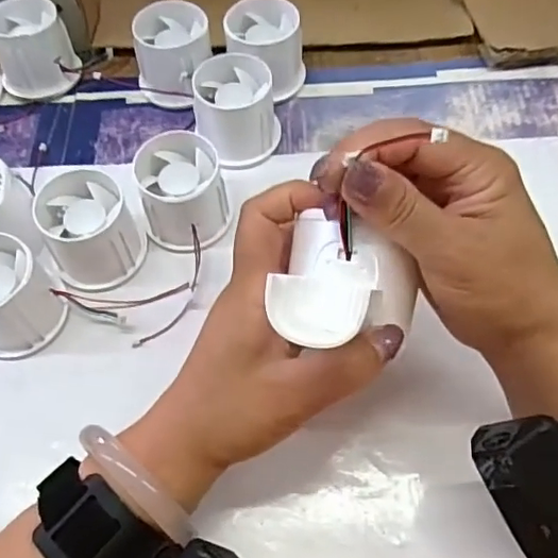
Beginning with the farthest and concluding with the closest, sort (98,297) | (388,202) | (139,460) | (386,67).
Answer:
(386,67) > (98,297) > (139,460) > (388,202)

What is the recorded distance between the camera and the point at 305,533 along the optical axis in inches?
11.71

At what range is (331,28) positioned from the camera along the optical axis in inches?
18.70

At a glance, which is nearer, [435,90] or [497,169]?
[497,169]

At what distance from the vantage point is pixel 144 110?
17.24 inches

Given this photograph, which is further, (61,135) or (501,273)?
(61,135)

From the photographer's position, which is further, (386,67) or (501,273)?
(386,67)

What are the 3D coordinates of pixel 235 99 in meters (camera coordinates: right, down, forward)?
(-0.028, -0.116, 0.392)

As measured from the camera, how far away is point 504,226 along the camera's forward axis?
234mm

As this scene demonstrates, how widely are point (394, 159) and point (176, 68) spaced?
0.23 meters

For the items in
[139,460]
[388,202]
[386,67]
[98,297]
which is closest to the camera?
[388,202]

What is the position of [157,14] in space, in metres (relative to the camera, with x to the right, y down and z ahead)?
(-0.083, -0.181, 0.413)

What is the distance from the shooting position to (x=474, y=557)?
0.29 metres

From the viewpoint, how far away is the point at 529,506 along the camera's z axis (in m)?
0.23

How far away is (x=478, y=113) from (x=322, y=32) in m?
0.14

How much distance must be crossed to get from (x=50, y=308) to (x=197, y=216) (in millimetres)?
99

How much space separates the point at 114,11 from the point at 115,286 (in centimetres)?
24.7

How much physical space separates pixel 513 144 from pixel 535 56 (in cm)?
7.3

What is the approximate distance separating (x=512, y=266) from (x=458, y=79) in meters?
0.25

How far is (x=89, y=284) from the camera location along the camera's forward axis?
0.36 metres

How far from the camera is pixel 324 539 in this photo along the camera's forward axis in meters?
0.30

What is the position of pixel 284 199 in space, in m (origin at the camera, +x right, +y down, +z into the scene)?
(0.002, -0.034, 0.261)

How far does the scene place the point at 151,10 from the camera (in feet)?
1.34
